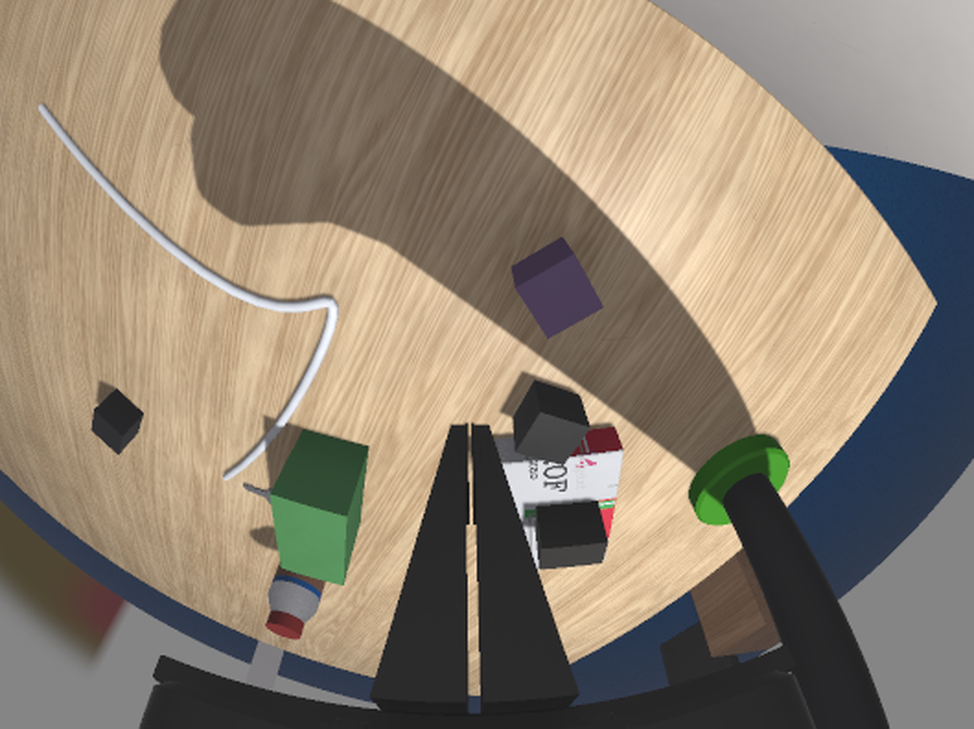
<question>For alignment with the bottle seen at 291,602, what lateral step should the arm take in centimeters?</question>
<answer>Something like 14.2 centimetres left.</answer>
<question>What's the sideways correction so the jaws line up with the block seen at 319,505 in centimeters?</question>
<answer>Roughly 8.8 centimetres left for the block seen at 319,505.</answer>
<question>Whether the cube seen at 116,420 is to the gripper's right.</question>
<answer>No.</answer>
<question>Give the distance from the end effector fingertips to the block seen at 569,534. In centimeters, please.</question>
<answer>16.7 centimetres from the fingertips.</answer>
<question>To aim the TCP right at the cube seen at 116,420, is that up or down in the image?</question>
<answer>Move down in the image.</answer>
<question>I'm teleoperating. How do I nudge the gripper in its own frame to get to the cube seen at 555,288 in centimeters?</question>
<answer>You'd move 4.0 centimetres right, 1.5 centimetres up and 8.6 centimetres forward.</answer>
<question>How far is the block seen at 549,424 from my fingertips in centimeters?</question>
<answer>11.5 centimetres, roughly.</answer>
